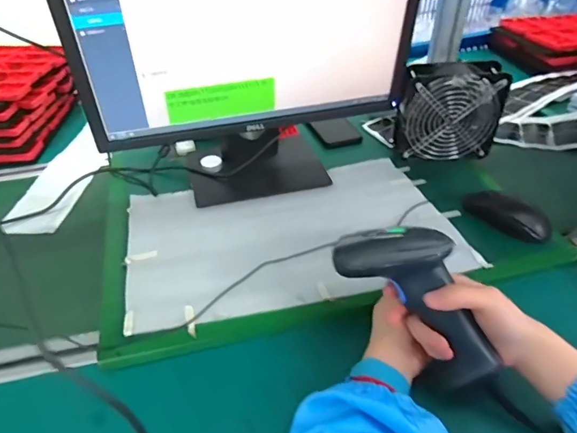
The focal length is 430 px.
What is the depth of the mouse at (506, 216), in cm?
58.8
